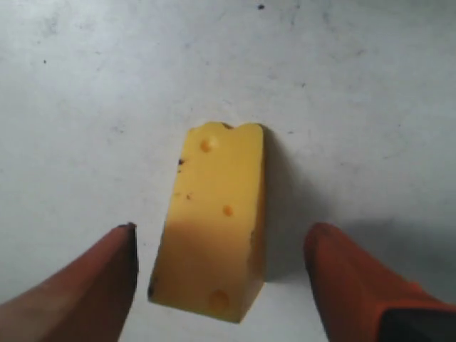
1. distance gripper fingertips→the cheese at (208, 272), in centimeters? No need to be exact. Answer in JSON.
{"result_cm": 1}
